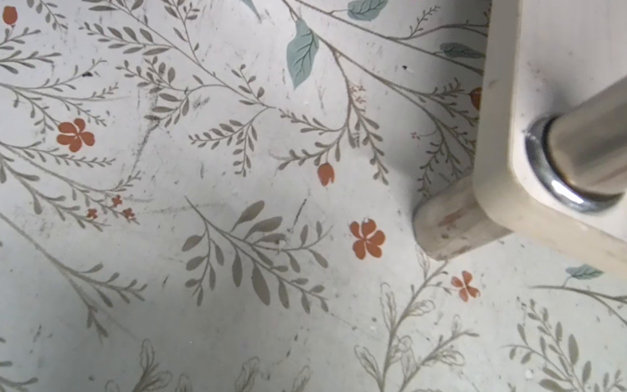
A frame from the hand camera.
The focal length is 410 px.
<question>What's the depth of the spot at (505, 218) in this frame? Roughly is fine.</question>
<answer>Approx. 0.14 m.</answer>
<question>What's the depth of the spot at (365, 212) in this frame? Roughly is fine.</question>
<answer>Approx. 0.19 m.</answer>
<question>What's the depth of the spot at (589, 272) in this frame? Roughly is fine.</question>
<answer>Approx. 0.22 m.</answer>
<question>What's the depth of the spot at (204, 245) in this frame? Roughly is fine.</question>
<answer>Approx. 0.16 m.</answer>
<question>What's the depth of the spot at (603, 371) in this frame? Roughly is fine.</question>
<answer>Approx. 0.20 m.</answer>
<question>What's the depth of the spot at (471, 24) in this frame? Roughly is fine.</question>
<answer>Approx. 0.26 m.</answer>
